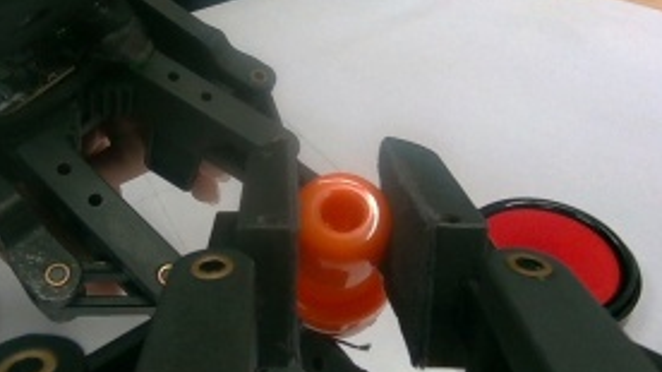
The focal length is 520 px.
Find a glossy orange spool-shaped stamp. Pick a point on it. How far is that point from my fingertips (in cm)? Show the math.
Where the fingertips would meet: at (332, 195), depth ≈ 11.2 cm
Glossy orange spool-shaped stamp: at (344, 205), depth ≈ 9.4 cm
Forward = object depth − fingertip depth = 9.4 − 11.2 = -1.8 cm
Right of the fingertips ≈ 0.1 cm
Down from the fingertips ≈ 0.0 cm
Straight-line distance = √(forward² + right² + down²) = √((-1.8)² + 0.1² + 0.0²) = 1.8 cm
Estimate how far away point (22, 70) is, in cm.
12.0
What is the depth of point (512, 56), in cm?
36.0
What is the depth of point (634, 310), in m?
0.195
